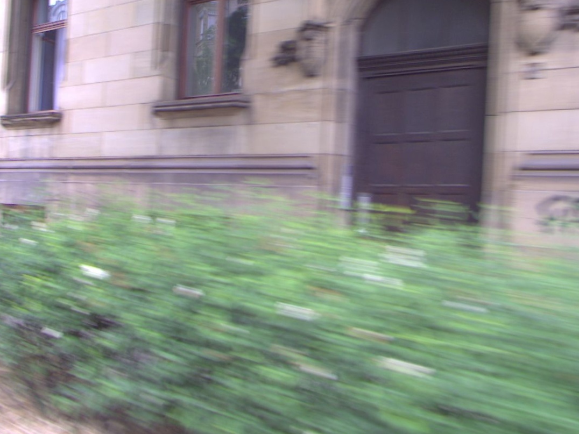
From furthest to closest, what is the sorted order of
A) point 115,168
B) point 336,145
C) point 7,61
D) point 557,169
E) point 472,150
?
point 7,61 → point 115,168 → point 336,145 → point 472,150 → point 557,169

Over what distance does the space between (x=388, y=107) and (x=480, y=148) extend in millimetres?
941

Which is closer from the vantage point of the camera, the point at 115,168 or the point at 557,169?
the point at 557,169

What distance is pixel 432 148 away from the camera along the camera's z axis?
5006 mm

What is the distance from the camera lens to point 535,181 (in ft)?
13.7

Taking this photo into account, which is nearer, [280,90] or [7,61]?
[280,90]

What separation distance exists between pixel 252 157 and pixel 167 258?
3375 mm

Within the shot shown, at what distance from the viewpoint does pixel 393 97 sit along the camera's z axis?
5205 millimetres

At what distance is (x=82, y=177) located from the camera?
6.52 meters

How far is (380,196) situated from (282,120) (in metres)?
1.21

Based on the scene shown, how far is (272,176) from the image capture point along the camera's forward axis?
525cm

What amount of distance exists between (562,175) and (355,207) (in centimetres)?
185

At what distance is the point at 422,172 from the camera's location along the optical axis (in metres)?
5.06

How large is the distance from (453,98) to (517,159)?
0.90 meters

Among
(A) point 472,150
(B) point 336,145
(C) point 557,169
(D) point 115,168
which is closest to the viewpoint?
(C) point 557,169

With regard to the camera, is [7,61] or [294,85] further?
[7,61]

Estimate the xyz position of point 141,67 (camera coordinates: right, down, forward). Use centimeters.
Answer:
(-177, -172, 625)

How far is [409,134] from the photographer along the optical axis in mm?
5135

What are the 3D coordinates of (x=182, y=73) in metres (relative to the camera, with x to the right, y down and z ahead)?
(-1.30, -1.67, 6.34)

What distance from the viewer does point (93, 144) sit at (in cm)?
658

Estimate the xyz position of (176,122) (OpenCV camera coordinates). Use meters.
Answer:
(-1.29, -1.04, 5.96)

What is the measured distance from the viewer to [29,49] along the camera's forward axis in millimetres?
7683

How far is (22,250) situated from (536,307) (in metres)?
3.58
